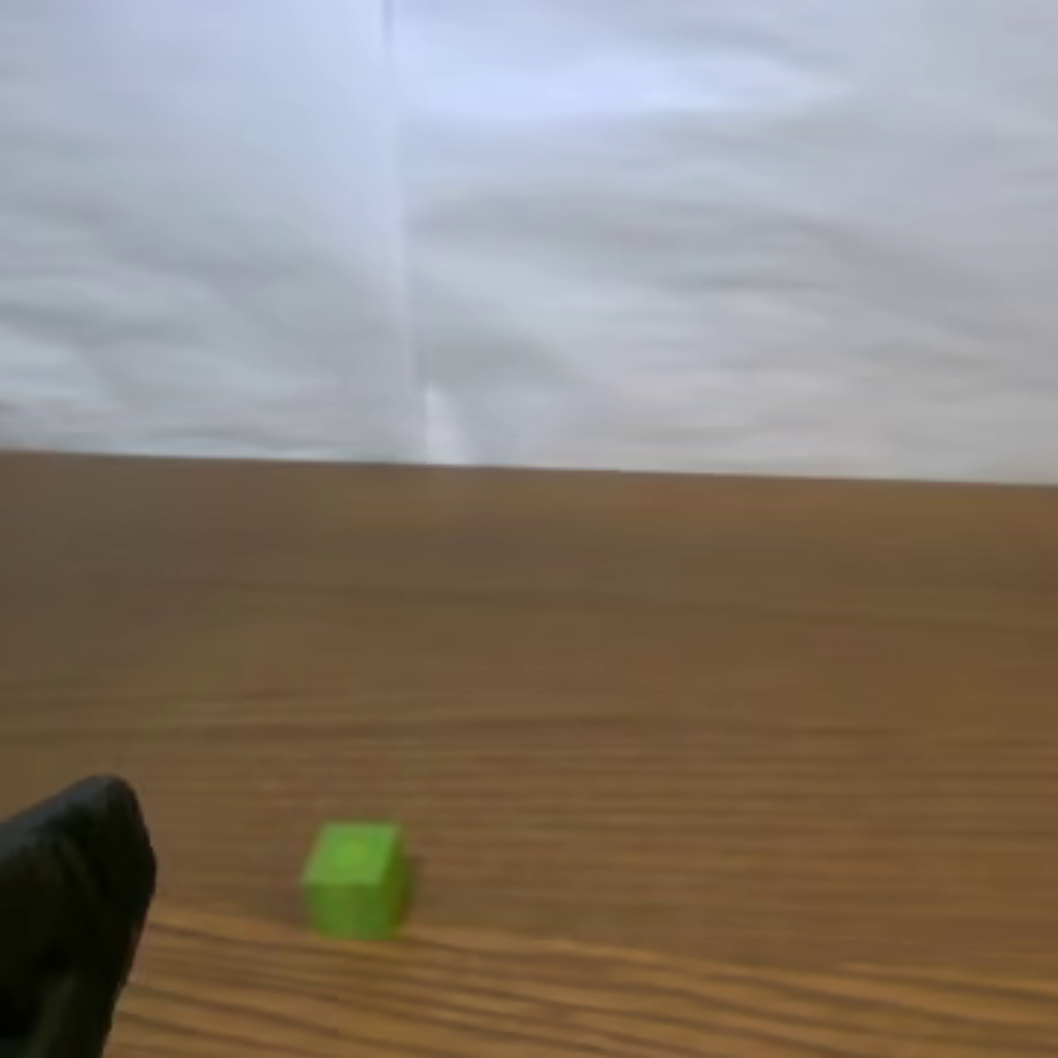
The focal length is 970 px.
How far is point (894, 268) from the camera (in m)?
0.586
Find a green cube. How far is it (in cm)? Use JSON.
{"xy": [357, 880], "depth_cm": 31.5}
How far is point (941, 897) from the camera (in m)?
0.331
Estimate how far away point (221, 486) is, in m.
0.660
